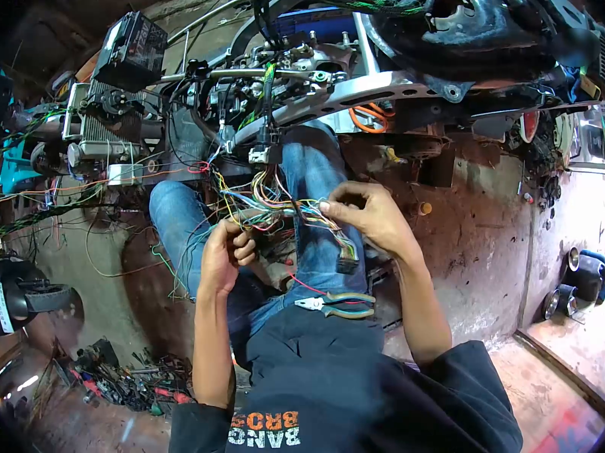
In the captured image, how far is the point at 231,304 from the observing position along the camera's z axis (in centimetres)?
46.5

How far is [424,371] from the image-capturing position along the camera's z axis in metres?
0.281

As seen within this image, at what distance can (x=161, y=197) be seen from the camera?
0.384 meters

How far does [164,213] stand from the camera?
38.2 cm

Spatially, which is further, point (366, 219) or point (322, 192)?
point (322, 192)

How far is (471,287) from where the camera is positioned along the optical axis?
991 millimetres

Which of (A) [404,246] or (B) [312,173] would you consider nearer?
(A) [404,246]

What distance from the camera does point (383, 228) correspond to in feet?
0.963

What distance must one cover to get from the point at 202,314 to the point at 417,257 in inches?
13.36

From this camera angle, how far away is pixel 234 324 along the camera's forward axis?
45.5cm

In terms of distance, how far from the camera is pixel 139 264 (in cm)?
87.3

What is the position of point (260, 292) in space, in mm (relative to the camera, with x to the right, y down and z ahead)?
(-95, 149, 510)

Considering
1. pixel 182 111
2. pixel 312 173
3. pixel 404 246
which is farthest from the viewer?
pixel 182 111

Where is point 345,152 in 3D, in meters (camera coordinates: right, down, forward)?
(0.150, -0.264, 0.790)

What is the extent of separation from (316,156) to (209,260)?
0.238m

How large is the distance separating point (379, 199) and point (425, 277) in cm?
13.4

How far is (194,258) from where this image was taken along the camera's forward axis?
41.0cm

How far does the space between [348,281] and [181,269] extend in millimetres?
329

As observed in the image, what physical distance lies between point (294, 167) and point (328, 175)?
0.198ft

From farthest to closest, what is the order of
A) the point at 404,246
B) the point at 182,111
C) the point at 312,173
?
the point at 182,111 > the point at 312,173 > the point at 404,246

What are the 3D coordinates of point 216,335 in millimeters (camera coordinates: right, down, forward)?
(-148, 184, 346)

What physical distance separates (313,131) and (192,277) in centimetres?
35.9
